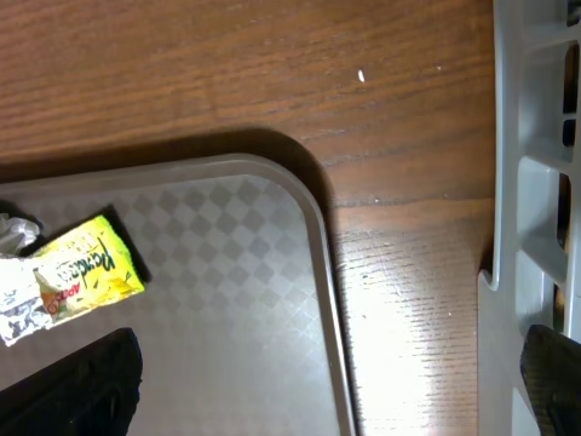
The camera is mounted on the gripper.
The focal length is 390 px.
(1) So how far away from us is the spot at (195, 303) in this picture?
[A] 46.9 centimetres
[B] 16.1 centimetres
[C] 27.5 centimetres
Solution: [C]
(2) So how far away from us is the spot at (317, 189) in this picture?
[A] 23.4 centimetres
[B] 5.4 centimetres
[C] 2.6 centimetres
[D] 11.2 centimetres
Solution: [A]
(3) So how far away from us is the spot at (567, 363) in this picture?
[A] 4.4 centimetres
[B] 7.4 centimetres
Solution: [B]
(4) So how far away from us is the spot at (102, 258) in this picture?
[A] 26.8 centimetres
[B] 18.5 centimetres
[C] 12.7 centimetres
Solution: [A]
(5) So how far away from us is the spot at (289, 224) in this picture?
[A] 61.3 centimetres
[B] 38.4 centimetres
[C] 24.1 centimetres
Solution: [C]
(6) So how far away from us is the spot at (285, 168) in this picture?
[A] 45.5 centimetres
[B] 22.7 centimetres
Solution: [B]
